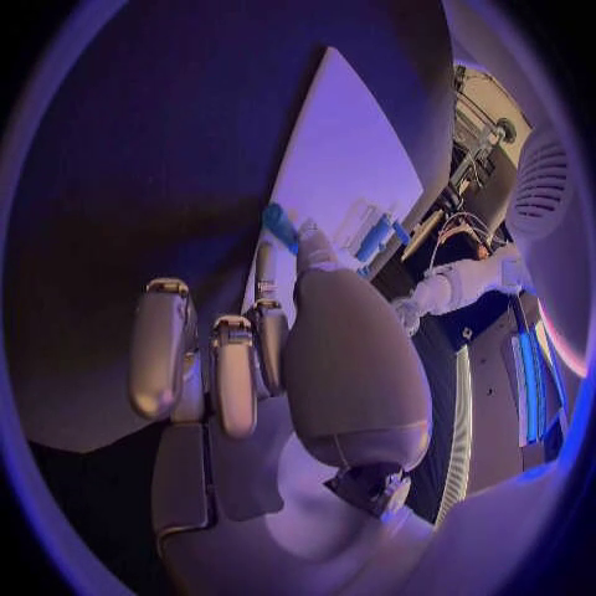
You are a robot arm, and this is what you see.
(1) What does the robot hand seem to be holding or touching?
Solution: A small blue object
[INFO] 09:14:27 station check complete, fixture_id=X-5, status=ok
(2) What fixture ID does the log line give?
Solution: The fixture ID is X-5.
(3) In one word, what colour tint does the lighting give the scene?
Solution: Purple
(4) Is pixel (334, 176) more remote from the camera than pixel (332, 142)? (Y/N)
Solution: Y
(5) Tell me how far into the scene pixel (215, 225) sits, measured from the camera.
Solution: 9.4 centimeters
(6) Find the distance between the spot at (333, 149) and the camera.
Solution: 9.8 centimeters
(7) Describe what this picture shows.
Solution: A fisheye view shows a grey robot hand with jointed fingers at a small blue object over a pale, flat surface, with another robotic arm and equipment on the right.
